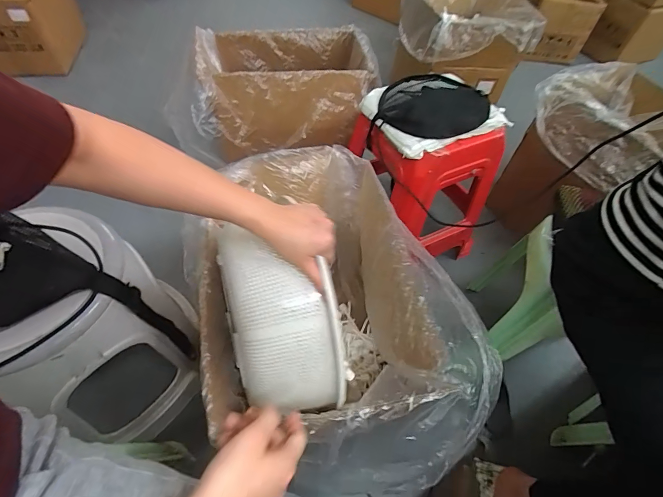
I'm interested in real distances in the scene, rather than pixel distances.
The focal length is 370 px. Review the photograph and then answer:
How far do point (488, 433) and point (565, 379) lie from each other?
0.309 meters

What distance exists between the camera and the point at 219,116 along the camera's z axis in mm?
968

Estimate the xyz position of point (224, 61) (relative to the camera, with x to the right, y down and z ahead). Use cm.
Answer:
(-33.0, -57.9, 113.6)

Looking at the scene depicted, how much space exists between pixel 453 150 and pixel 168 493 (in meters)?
0.778

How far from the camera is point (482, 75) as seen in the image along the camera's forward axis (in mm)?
1355

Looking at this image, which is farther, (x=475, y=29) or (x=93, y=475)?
(x=475, y=29)

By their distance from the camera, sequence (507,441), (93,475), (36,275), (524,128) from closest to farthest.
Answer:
1. (93,475)
2. (36,275)
3. (507,441)
4. (524,128)

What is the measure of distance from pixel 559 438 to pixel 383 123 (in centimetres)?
87.5

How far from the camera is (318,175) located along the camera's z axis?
74.8 centimetres

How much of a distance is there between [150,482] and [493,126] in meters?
0.903

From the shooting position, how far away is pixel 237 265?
19.68 inches

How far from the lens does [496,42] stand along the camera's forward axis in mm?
1148

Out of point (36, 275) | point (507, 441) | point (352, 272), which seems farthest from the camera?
point (507, 441)

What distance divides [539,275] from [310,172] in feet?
1.647

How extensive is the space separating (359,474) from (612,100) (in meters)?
1.195

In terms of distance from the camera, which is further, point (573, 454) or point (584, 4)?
point (584, 4)

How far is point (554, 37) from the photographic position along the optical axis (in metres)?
1.864

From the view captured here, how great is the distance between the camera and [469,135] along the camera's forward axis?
83.2 cm

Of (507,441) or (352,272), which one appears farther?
(507,441)

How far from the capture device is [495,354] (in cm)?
53.4

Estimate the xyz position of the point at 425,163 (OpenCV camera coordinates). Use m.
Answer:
(0.204, -0.185, 0.799)

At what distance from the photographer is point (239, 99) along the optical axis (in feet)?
3.199

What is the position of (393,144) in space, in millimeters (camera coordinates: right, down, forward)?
(142, -240, 845)
